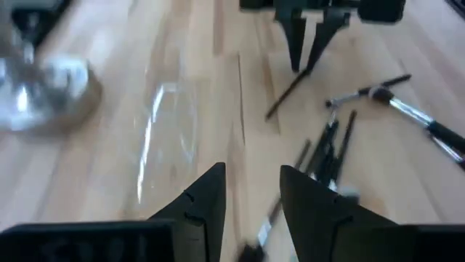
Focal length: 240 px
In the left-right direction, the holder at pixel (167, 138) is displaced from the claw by nine centimetres left.
